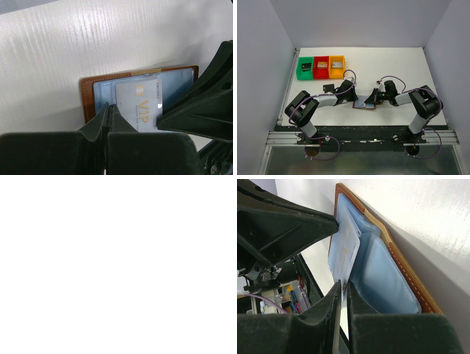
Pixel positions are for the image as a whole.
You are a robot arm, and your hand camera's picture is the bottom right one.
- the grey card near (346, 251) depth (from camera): 13.9 cm
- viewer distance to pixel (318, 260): 31.1 cm
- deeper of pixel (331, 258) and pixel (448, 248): pixel (331, 258)
